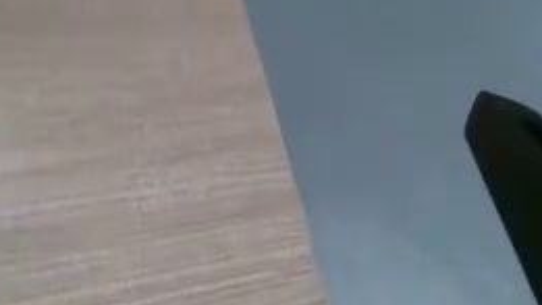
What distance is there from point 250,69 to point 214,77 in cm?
2.4

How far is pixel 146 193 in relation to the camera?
33.0 centimetres

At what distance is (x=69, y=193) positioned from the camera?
30.9 centimetres

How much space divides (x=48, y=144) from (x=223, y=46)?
0.119 m

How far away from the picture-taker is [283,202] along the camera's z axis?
0.370 m

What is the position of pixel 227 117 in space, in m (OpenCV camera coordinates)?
(-0.026, -0.019, 0.369)

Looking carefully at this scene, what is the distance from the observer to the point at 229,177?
359 millimetres

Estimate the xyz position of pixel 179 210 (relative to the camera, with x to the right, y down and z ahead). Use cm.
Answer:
(-4.7, 2.9, 33.7)

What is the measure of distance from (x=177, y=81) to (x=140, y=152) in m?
0.048

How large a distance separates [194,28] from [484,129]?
27.1 cm

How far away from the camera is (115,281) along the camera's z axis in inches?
12.14

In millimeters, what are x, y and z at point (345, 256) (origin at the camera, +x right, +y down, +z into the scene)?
(121, 182, 1232)

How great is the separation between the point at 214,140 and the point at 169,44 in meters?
0.058

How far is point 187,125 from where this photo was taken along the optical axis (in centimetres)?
35.5

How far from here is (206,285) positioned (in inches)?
13.12

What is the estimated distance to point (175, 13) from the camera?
1.221ft

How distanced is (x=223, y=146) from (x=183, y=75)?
0.044m

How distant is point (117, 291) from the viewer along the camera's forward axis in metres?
0.308
